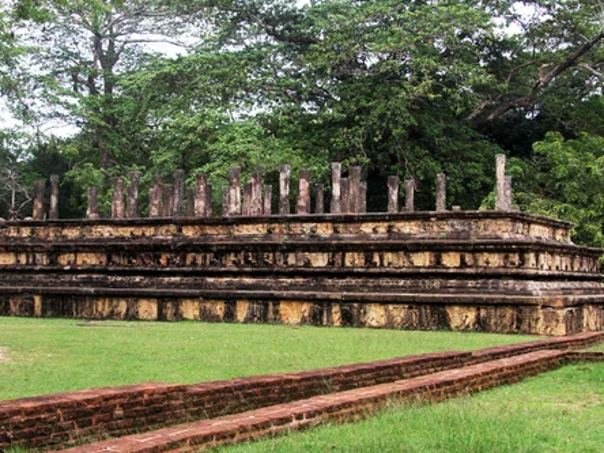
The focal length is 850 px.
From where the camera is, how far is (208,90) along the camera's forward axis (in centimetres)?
2648

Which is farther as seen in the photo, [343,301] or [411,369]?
[343,301]

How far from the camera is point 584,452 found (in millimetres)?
4858

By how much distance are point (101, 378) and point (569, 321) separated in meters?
9.35

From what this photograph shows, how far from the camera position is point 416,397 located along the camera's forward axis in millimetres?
6326

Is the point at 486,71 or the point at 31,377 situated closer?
the point at 31,377

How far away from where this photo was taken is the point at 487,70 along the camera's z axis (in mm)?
27353

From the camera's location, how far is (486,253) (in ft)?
48.7

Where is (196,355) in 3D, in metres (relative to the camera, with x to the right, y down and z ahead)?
(-1.10, 1.34, 8.83)

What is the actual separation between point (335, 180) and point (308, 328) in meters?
4.14

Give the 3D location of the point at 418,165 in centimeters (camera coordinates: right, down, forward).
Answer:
(347, -183, 2541)

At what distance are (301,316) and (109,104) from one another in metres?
19.4

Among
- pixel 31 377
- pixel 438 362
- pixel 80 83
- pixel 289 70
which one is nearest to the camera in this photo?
pixel 31 377

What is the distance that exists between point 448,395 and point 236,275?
10.6 metres

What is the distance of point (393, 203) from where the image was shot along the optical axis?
17.0 metres

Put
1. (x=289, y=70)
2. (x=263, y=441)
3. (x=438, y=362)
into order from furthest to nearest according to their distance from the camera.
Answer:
(x=289, y=70), (x=438, y=362), (x=263, y=441)

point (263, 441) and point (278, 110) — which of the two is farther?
point (278, 110)

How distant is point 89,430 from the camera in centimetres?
501

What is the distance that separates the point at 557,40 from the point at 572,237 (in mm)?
8787

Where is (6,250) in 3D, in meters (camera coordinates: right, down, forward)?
(-6.96, 0.58, 19.89)

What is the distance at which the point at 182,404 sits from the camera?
18.4 ft

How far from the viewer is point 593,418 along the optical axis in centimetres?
603

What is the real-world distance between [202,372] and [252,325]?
7279 millimetres
